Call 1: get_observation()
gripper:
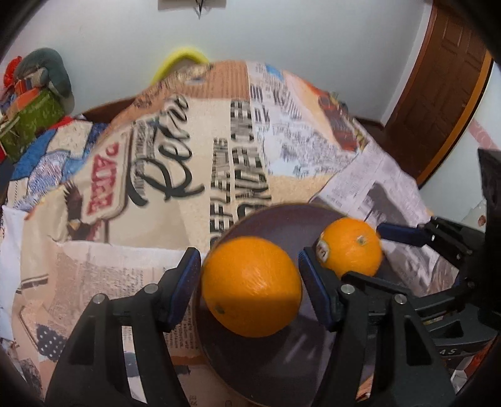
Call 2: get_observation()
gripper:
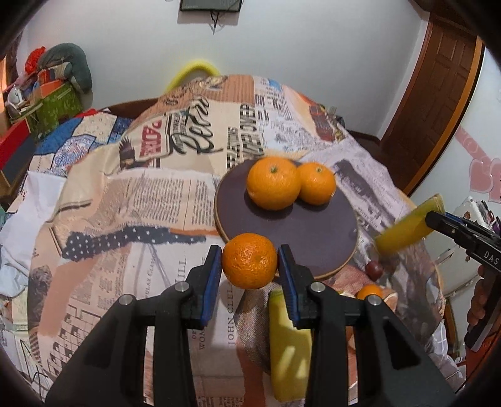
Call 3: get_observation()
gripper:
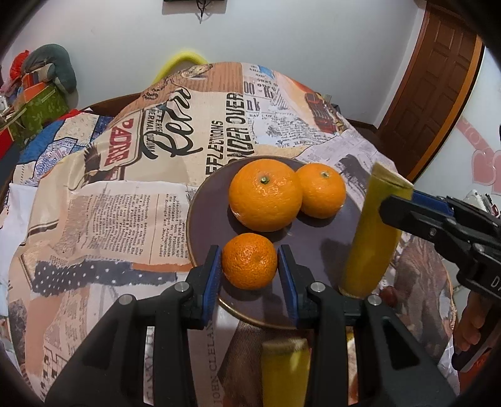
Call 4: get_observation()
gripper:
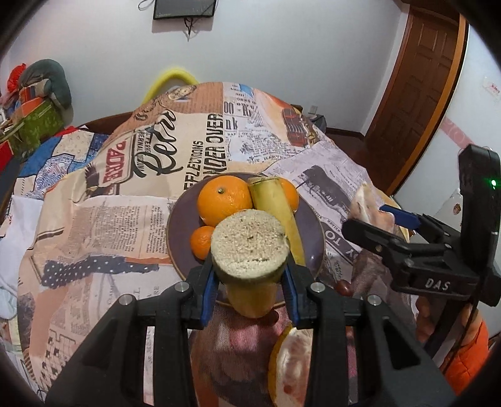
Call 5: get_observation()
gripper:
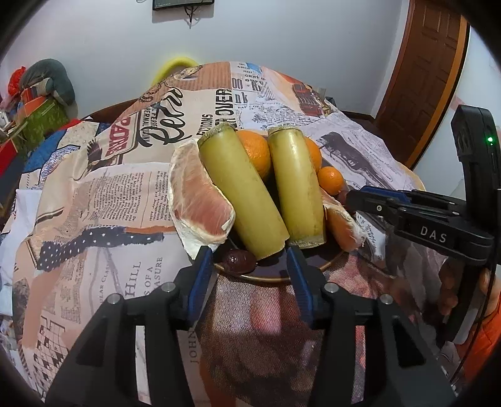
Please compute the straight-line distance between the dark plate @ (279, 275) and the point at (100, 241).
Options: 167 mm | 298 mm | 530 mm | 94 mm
167 mm
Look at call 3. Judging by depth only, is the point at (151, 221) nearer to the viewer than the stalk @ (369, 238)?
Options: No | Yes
No
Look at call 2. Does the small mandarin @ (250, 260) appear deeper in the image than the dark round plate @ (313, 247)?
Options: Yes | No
No
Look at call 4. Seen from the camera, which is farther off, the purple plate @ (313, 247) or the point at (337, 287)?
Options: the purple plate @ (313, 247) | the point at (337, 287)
the purple plate @ (313, 247)
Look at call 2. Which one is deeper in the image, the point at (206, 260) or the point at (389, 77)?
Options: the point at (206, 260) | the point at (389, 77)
the point at (389, 77)
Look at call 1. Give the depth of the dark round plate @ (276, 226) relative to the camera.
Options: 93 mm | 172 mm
172 mm
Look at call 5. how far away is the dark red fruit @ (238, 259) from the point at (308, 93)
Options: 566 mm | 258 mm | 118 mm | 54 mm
566 mm
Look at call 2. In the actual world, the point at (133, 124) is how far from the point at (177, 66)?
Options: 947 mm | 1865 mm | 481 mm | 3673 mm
947 mm
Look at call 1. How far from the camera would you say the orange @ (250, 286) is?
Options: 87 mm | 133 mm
87 mm
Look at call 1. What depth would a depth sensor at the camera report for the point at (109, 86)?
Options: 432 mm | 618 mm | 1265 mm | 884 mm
884 mm
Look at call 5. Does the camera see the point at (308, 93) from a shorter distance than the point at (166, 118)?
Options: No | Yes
No
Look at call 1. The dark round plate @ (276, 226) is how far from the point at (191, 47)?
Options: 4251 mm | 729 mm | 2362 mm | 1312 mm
1312 mm
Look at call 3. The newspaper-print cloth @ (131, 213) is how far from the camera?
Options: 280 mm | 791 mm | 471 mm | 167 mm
167 mm
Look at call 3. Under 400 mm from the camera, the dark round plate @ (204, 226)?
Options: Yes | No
Yes
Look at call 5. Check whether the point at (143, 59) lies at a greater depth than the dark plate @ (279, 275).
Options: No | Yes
Yes
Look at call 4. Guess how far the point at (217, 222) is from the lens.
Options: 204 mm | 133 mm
204 mm
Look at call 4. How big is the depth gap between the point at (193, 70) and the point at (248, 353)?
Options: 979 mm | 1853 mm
979 mm
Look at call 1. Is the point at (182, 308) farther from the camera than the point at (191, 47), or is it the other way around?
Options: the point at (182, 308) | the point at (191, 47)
the point at (191, 47)
